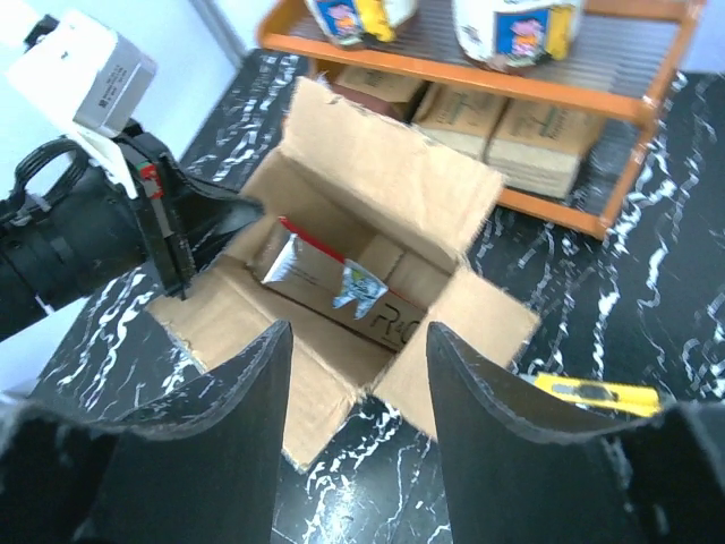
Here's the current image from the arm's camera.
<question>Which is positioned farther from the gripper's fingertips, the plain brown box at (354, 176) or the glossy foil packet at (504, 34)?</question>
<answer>glossy foil packet</answer>
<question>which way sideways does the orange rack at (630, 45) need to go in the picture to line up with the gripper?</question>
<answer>left</answer>
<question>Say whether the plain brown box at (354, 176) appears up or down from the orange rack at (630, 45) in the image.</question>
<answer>down</answer>
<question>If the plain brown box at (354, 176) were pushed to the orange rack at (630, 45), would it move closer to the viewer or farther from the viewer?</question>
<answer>farther</answer>
